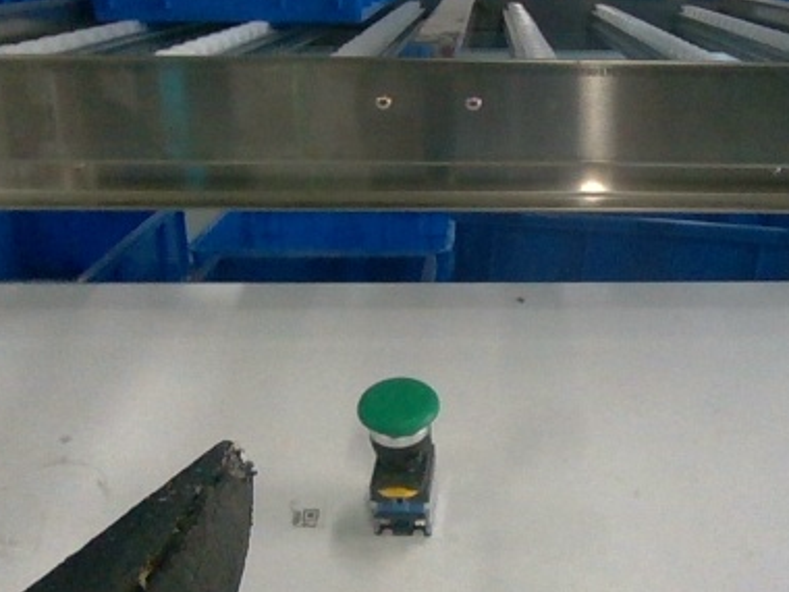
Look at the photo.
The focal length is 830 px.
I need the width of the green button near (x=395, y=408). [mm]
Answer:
37 millimetres
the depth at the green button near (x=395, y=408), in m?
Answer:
0.381 metres
